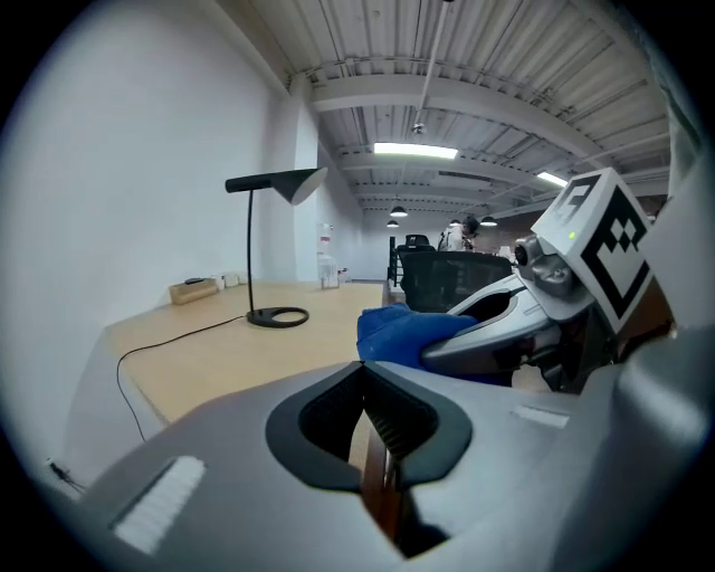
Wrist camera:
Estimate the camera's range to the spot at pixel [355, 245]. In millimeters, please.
That's 4824 millimeters.
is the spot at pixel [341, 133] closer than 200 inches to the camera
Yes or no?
Yes
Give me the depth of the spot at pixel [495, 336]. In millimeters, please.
Depth: 87 millimeters.
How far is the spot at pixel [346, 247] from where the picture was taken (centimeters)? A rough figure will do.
I'd estimate 419 centimeters.
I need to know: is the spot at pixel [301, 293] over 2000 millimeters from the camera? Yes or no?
No
